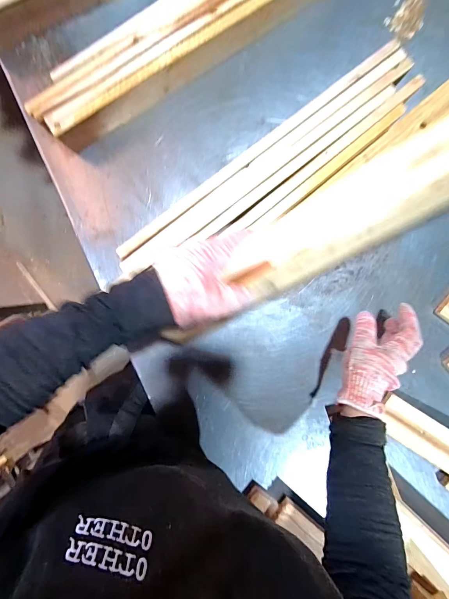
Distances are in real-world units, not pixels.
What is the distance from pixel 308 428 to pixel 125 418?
0.977ft

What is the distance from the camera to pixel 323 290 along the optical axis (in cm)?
48.3

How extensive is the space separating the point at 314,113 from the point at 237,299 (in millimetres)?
306

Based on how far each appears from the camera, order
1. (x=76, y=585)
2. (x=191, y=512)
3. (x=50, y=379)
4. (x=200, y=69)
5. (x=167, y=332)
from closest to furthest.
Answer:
(x=76, y=585)
(x=191, y=512)
(x=50, y=379)
(x=167, y=332)
(x=200, y=69)

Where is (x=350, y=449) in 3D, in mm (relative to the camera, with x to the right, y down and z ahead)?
(157, 187, 366)

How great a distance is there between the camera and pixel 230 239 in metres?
0.284

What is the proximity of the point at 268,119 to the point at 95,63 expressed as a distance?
26.1cm

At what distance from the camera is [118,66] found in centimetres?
40.8

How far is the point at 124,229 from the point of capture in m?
0.475

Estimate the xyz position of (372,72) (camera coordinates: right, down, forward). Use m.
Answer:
(0.203, -0.311, 0.402)

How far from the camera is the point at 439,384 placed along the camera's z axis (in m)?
0.495

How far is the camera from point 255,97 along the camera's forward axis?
0.468 m

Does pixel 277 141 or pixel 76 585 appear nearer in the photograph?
pixel 76 585

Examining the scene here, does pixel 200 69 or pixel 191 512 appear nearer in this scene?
pixel 191 512

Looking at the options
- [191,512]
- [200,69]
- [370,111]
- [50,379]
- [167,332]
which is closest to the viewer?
[191,512]

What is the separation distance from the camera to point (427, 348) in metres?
0.490

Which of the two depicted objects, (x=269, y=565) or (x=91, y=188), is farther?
(x=91, y=188)

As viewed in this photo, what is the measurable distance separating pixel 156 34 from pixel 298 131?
23.4 centimetres

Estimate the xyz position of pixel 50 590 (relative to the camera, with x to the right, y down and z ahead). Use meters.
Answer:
(-0.075, 0.125, 0.126)

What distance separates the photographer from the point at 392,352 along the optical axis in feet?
1.248

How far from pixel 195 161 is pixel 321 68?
0.820 feet

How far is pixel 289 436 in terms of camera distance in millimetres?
491

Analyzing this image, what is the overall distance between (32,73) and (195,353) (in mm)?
520
